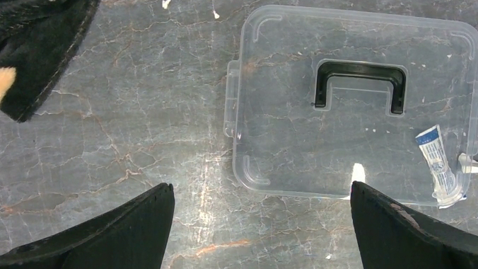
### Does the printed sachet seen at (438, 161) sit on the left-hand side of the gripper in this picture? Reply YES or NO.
NO

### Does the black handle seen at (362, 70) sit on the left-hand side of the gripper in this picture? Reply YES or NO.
NO

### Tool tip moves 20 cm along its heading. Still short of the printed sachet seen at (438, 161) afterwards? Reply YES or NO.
NO

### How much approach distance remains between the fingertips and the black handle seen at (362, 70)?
approximately 14 cm

